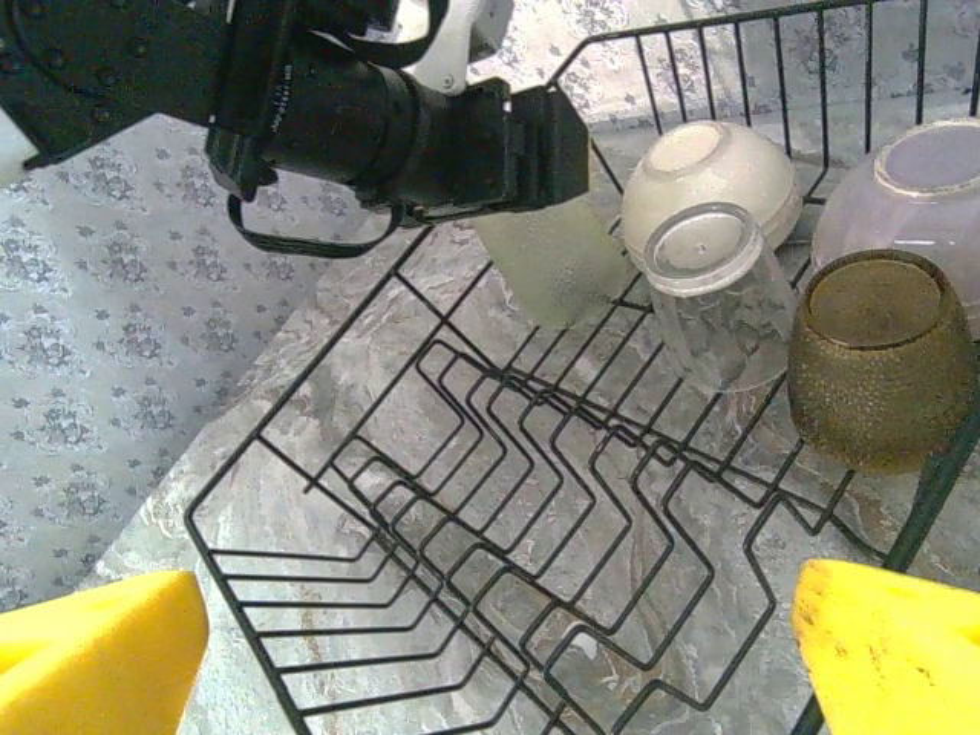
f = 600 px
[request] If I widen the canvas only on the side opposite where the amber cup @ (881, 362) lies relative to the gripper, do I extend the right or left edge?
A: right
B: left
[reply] B
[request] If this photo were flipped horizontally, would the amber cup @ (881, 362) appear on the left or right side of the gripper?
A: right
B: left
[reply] B
